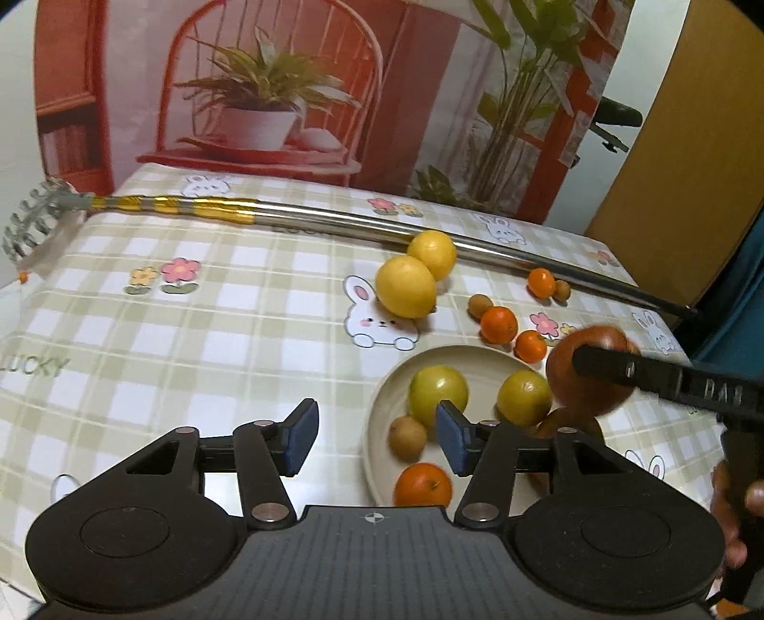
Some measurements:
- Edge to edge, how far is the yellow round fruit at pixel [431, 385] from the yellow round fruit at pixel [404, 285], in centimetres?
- 8 cm.
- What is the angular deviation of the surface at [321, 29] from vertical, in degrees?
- 1 deg.
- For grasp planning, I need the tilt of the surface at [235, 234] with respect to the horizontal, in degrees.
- 0 deg.
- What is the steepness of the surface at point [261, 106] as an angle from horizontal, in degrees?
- 89 deg.
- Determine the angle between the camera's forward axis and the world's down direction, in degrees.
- 47 deg.
